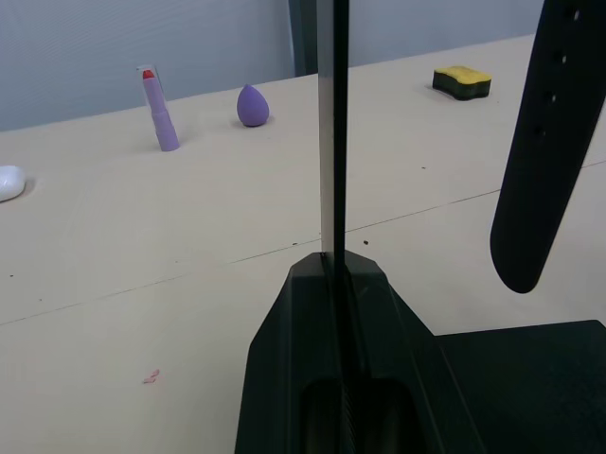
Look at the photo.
What distance is the point at <191, 365> from the camera at?
[1] 6.5 inches
[2] 12.8 inches
1
Let me check the distance from the point at <158, 265> to the point at <191, 365>.
[1] 1.9 inches
[2] 3.3 inches
2
Distance, the point at <253, 356> to the point at <166, 117>?
[1] 7.4 inches
[2] 26.7 inches
[3] 14.1 inches
3
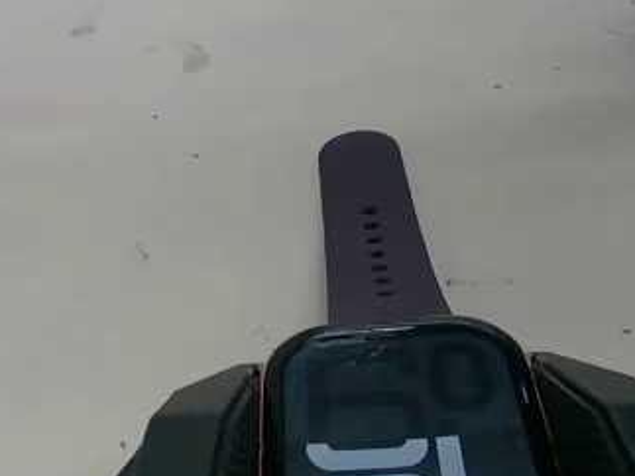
What distance is the point at <164, 30> from the camera at?
[1] 2.4 inches
[2] 5.2 inches
[3] 11.3 inches
[4] 1.1 inches
3
Let me check the distance from the point at <508, 439> to the point at <484, 56>.
[1] 2.0 inches
[2] 7.1 inches
[3] 3.8 inches
[4] 13.5 inches
2
Distance, the point at <201, 406> to the point at <417, 260>?
[1] 2.4 inches
[2] 1.3 inches
1
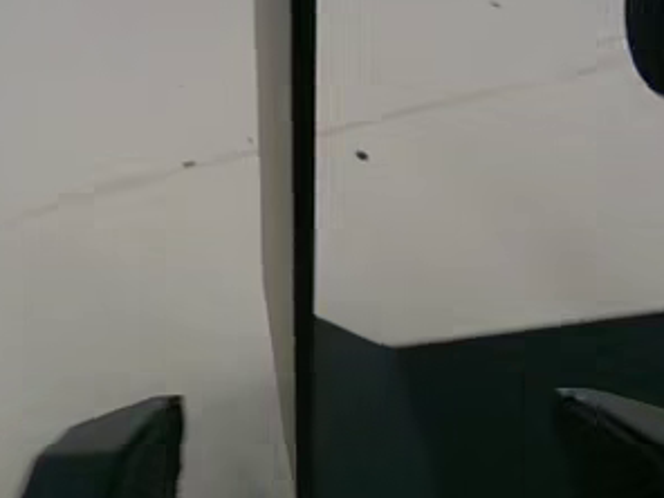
What distance is the point at <429, 436> from the camera at?
[1] 8.1 inches
[2] 5.7 inches
2
Let me check the distance from the point at <629, 321> to the point at <348, 131>.
[1] 1.9 inches
[2] 7.8 inches
[3] 3.8 inches
3
Distance, the point at <429, 436> to the point at <54, 375>?
[1] 2.8 inches
[2] 1.5 inches
1
